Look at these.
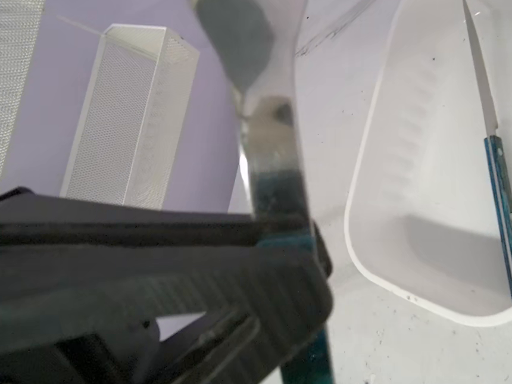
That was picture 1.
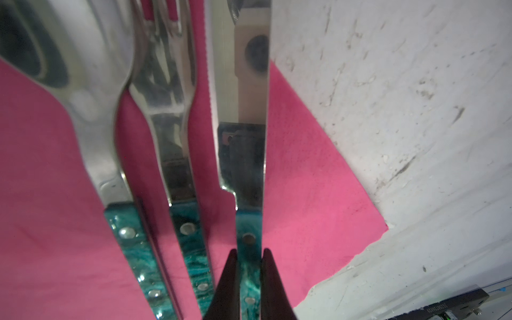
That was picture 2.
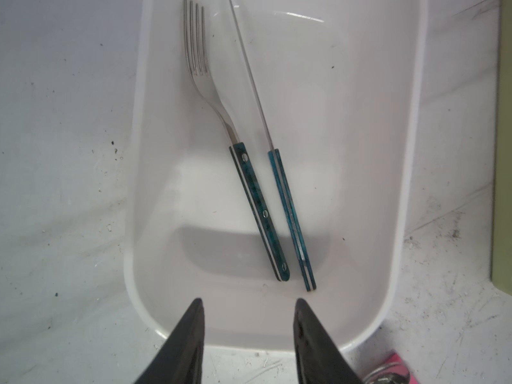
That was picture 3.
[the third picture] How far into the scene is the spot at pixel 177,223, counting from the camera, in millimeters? About 182 millimeters.
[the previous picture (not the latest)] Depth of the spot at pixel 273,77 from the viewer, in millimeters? The depth is 69 millimeters.
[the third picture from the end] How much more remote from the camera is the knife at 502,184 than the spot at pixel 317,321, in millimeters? Close to 190 millimeters.
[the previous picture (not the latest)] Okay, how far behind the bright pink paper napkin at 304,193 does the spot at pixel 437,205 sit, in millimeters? 43 millimeters behind.
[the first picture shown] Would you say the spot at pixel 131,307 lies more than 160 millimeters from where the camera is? nope
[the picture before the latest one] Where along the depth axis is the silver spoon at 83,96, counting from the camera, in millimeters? 55 millimeters, roughly.
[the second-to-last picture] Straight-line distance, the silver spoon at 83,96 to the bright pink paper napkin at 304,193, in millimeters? It's about 98 millimeters.
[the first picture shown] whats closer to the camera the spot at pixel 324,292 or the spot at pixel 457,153 Going with the spot at pixel 324,292.
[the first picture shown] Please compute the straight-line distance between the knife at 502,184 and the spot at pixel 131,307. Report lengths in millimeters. 280 millimeters or so.
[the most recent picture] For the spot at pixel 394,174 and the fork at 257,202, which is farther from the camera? Looks like the fork at 257,202.
